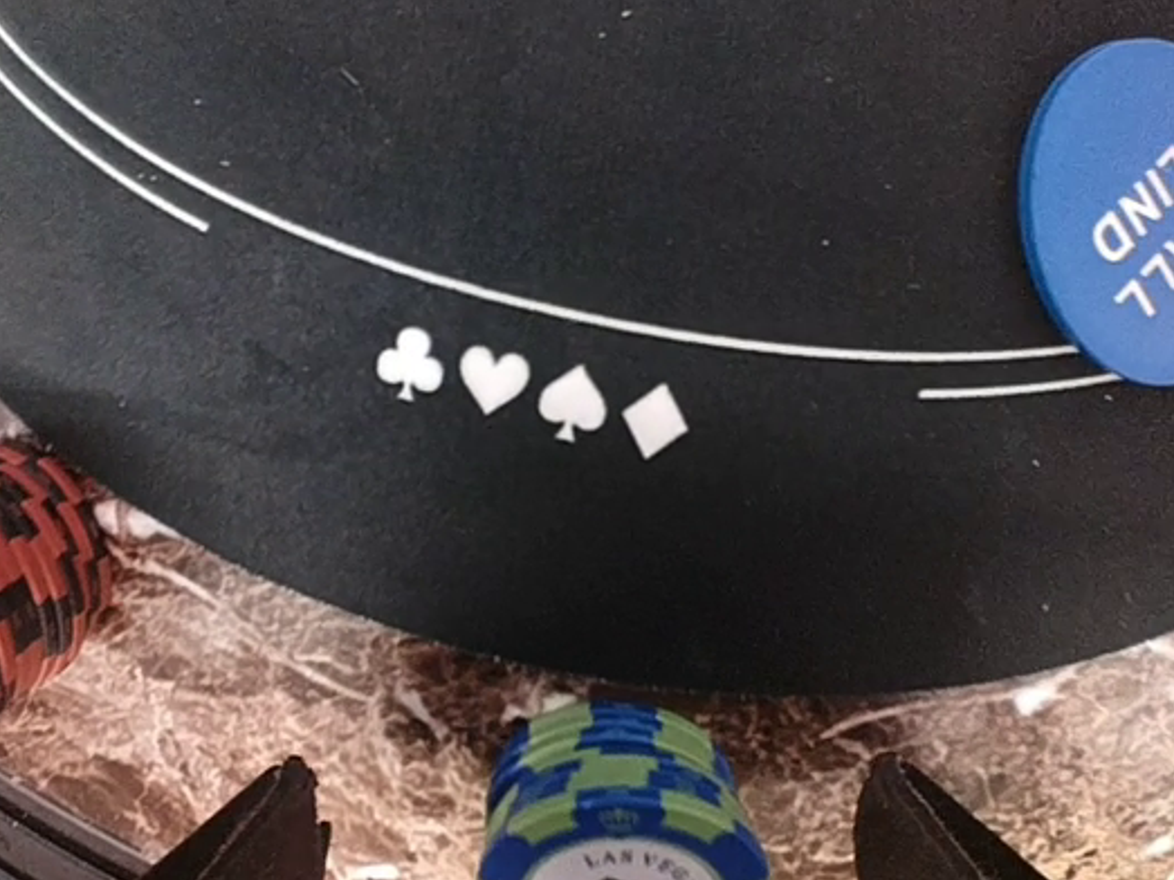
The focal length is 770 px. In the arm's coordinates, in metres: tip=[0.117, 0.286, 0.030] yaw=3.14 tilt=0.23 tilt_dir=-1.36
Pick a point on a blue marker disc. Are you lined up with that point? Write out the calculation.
Blue marker disc: pixel (1154, 221)
Going straight down, the gripper lands at: (591, 813)
Offset right in the picture: about 0.077 m
Offset up in the picture: about 0.079 m
Picture right, in the arm's axes = (cos(yaw), sin(yaw)) = (cos(3.14), sin(3.14)) = (-1.000, 0.002)
Picture up, in the arm's axes = (-sin(yaw), cos(yaw)) = (-0.002, -1.000)
Move = offset right * picture right + offset up * picture up = 0.077 * (-1.000, 0.002) + 0.079 * (-0.002, -1.000) = (-0.077, -0.079) m
New position = tip + move = (0.117, 0.286) + (-0.077, -0.079) = (0.040, 0.207) m
Length of the move = sqrt((-0.077)^2 + (-0.079)^2) = 0.110 m
Lined up (within 0.02 m)? 0.110 >= 0.02, so no
